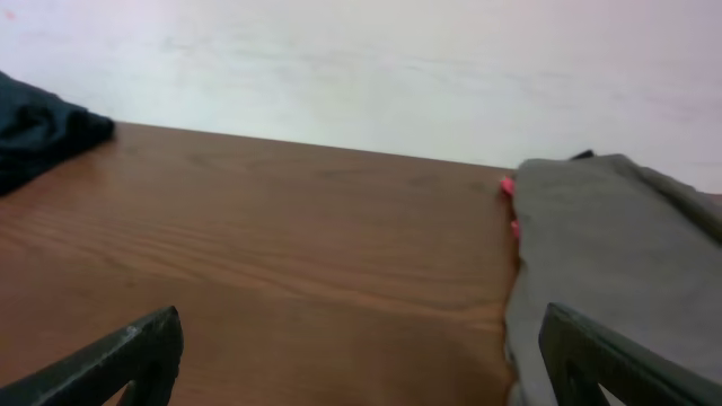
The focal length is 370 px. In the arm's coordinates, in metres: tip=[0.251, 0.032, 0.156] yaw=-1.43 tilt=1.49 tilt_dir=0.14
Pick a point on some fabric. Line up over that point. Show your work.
Fabric: pixel (621, 252)
Going straight down, the gripper lands: below the image
Gap right in the image ≈ 0.270 m
Gap up in the image ≈ 0.231 m
Image right, in the arm's axes = (cos(yaw), sin(yaw)) = (cos(-1.43), sin(-1.43)) = (0.140, -0.990)
Image up, in the arm's axes = (-sin(yaw), cos(yaw)) = (0.990, 0.140)
Move = gap right * image right + gap up * image up = 0.270 * (0.140, -0.990) + 0.231 * (0.990, 0.140) = (0.266, -0.235) m
New position = tip + move = (0.251, 0.032) + (0.266, -0.235) = (0.517, -0.203) m
Length of the move = sqrt(0.266^2 + (-0.235)^2) = 0.355 m
Already lined up (within 0.02 m)? 0.355 >= 0.02, so no
